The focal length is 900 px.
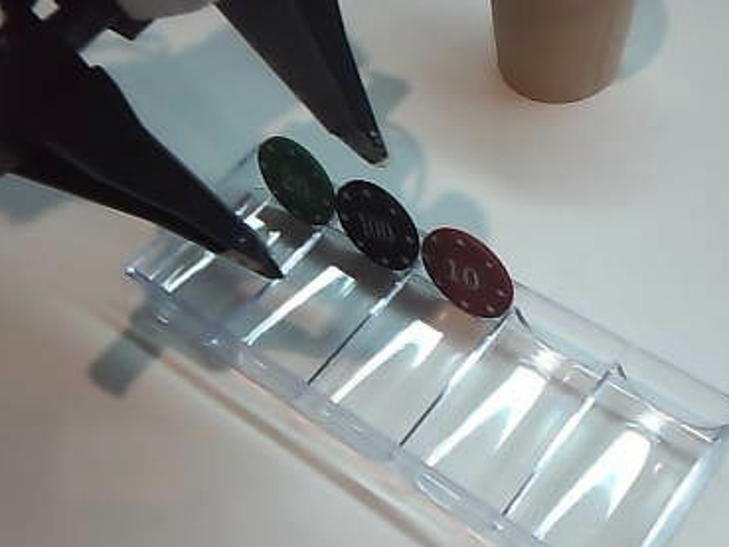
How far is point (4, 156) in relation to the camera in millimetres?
245

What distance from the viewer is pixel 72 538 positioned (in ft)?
0.981

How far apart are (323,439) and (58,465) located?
0.311 feet

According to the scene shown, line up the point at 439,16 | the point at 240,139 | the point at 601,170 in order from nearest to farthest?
the point at 601,170 < the point at 240,139 < the point at 439,16

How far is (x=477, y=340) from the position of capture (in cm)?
32.3

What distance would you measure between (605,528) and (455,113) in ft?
0.631

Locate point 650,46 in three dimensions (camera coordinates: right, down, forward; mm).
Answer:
(125, -99, 400)

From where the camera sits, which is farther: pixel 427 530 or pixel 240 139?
pixel 240 139

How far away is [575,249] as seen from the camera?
0.342 m

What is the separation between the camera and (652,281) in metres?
0.328

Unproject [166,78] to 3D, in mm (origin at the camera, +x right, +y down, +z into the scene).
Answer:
(-92, -90, 430)

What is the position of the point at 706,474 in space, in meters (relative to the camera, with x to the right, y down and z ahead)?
(0.110, 0.065, 0.282)

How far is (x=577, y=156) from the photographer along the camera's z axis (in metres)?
0.369

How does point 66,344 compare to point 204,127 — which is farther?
point 204,127

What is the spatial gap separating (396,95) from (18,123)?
0.215 m

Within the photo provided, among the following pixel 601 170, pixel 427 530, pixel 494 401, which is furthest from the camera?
pixel 601 170

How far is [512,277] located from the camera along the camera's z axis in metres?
0.331

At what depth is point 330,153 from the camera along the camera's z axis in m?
0.390

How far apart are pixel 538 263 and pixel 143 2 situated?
202 mm

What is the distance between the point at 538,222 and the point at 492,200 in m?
0.021

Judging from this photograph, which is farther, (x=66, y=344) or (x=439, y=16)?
(x=439, y=16)

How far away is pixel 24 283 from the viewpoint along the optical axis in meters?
0.368

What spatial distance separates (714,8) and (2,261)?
1.071 feet
